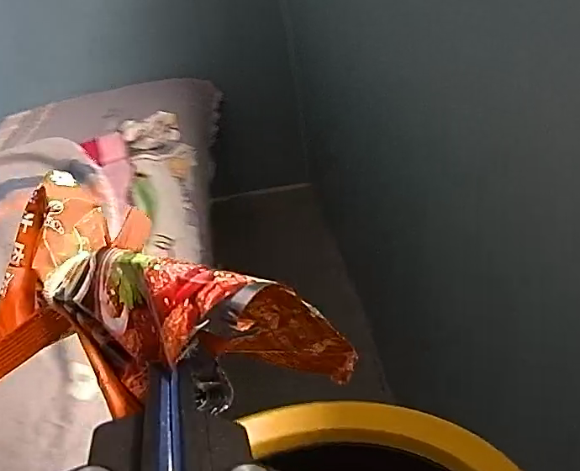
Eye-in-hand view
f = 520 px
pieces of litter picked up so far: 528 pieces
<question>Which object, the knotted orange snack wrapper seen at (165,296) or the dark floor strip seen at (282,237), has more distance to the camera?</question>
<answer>The dark floor strip.</answer>
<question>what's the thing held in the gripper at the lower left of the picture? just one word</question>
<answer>wrapper</answer>
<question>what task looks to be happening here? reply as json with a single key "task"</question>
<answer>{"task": "throwing away trash"}</answer>
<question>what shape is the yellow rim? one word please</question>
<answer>round</answer>
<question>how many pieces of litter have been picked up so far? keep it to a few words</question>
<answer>528 pieces</answer>
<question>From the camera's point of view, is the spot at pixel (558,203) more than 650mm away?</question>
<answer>No.</answer>
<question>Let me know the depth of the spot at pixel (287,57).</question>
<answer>1634mm.</answer>
